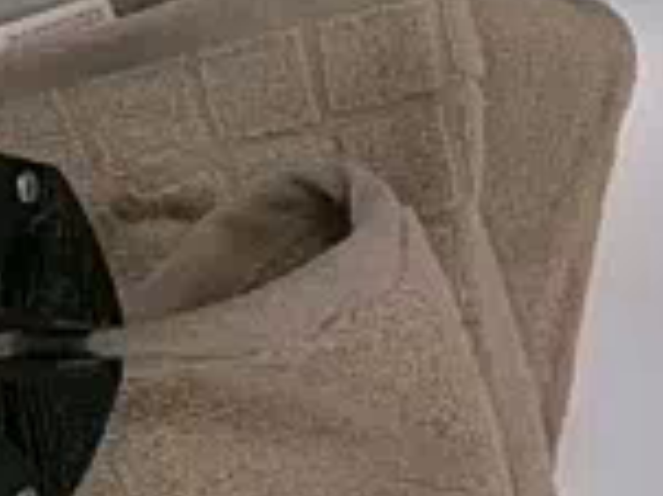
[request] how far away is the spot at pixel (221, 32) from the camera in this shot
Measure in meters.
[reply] I'd say 0.241 m.
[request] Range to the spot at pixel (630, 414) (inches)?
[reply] About 13.9 in from the camera.
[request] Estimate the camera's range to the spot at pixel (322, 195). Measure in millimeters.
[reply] I'd say 244 mm.
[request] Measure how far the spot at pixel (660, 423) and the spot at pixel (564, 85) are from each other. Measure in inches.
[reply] Somewhere around 5.9 in.
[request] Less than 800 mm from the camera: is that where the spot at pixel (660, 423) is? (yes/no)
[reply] yes
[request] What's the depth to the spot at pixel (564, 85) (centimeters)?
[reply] I'd estimate 29.2 cm.
